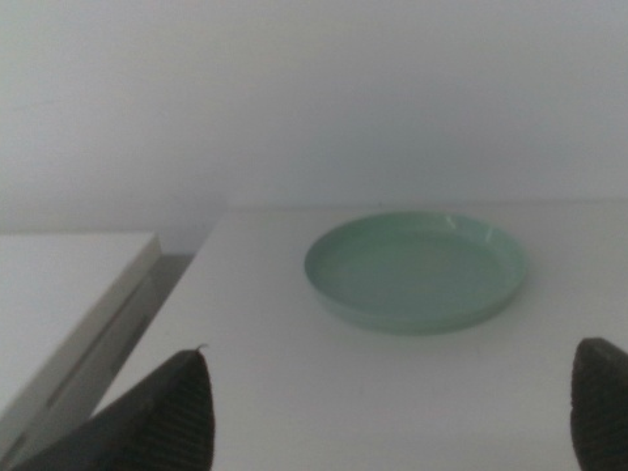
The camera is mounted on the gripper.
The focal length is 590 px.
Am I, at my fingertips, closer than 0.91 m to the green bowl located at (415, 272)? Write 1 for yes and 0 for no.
1

